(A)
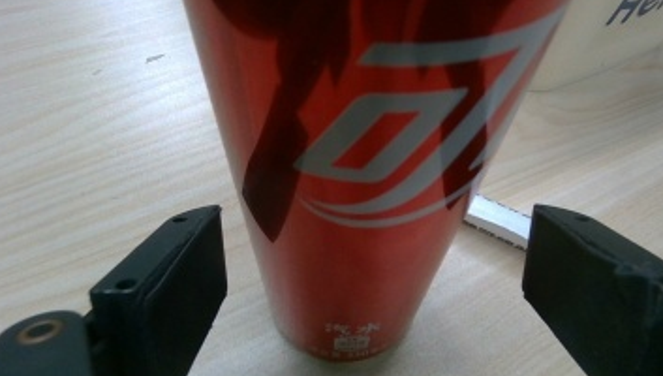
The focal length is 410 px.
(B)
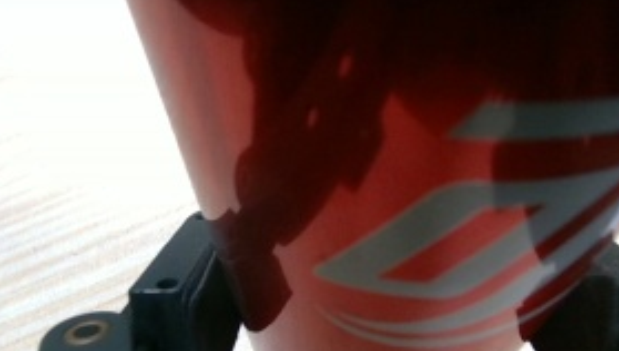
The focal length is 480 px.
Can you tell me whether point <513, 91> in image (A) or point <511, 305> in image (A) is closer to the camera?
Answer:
point <513, 91> in image (A)
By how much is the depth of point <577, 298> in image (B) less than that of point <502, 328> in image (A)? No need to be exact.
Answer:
75 mm
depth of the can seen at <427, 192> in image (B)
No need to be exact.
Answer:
44 mm
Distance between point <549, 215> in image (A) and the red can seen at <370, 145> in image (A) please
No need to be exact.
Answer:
48 mm
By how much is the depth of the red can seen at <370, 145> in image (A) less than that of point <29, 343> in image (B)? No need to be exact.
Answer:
93 mm
